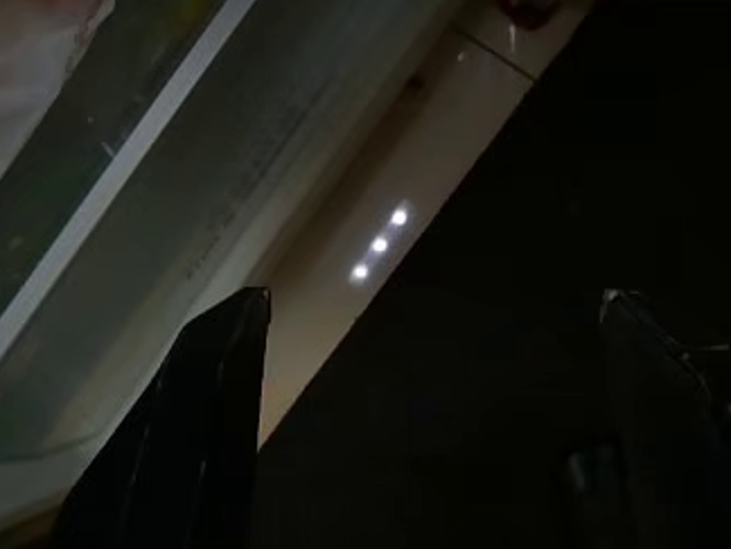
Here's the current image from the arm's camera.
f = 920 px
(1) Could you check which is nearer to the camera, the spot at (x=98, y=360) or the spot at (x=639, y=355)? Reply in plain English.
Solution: Pretty sure it's the spot at (x=639, y=355).
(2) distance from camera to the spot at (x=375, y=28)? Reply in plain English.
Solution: Depth: 66.1 centimeters.
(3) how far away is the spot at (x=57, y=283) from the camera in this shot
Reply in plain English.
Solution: Somewhere near 47.1 centimeters.
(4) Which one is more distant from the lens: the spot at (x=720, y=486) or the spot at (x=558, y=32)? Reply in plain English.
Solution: It would be the spot at (x=558, y=32).
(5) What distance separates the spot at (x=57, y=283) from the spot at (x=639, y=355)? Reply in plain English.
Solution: It comes to 41.3 centimeters.
